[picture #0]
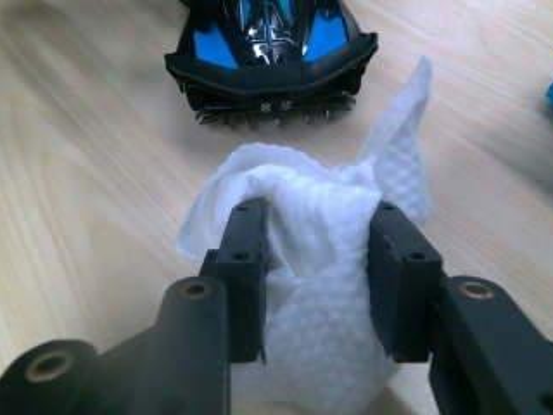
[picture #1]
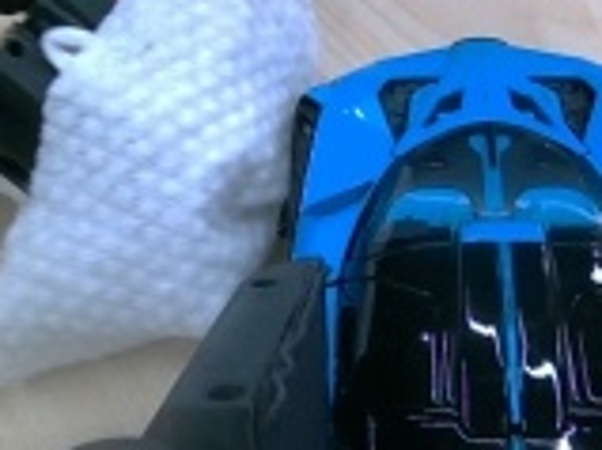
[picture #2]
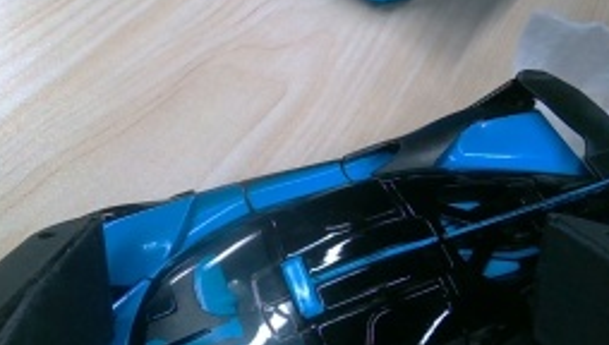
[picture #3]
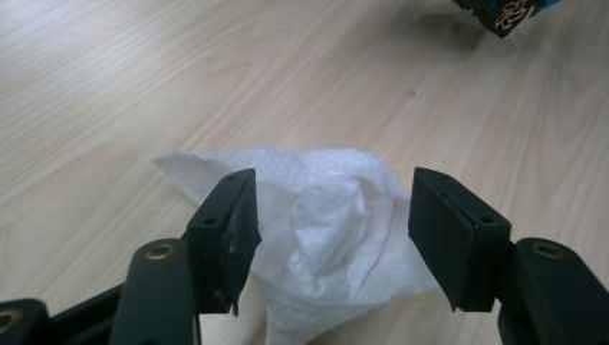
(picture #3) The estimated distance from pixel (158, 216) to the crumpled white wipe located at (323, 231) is 8.7 cm.
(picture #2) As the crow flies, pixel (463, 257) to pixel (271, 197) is 4.2 cm.
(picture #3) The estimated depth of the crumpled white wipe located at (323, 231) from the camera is 8.0 cm.
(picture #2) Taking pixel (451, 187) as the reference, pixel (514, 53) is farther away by 7.9 cm.
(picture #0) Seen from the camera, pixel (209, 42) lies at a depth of 13.1 cm.
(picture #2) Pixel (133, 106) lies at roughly 15.7 cm from the camera.
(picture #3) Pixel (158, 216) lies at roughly 13.4 cm from the camera.
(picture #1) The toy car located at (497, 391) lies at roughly 9.5 cm from the camera.
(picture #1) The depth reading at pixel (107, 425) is 14.0 cm.
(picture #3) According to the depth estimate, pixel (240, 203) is 8.1 cm from the camera.
